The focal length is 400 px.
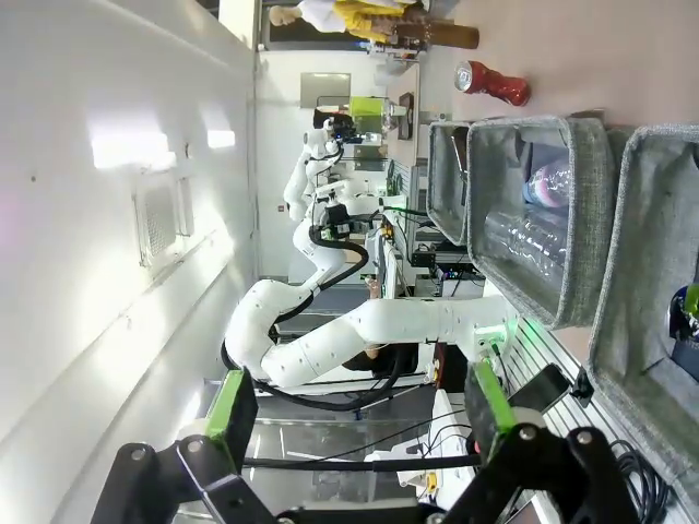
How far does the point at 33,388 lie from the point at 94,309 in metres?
0.698

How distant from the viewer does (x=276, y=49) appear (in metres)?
5.338

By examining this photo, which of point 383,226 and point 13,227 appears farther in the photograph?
point 383,226

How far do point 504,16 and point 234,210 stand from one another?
4.708 metres

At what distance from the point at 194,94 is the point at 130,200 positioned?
170.1cm

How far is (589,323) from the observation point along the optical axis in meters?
0.375

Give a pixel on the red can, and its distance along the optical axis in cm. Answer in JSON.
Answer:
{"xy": [494, 80], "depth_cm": 53.6}

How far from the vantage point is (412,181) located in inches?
86.28

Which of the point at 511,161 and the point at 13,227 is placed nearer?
the point at 511,161

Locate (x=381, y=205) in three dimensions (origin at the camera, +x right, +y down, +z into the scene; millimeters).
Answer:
(193, -392, 2355)

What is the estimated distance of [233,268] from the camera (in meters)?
4.848

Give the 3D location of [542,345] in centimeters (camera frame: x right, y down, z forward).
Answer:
(40.7, 15.8, 75.5)

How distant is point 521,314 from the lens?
34.05 inches

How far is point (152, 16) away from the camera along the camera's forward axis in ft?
8.127

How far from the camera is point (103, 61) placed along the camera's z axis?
6.415ft

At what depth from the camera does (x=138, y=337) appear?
2.481 m

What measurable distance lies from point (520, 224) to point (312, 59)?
582.4 cm

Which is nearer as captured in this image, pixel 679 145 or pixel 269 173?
pixel 679 145
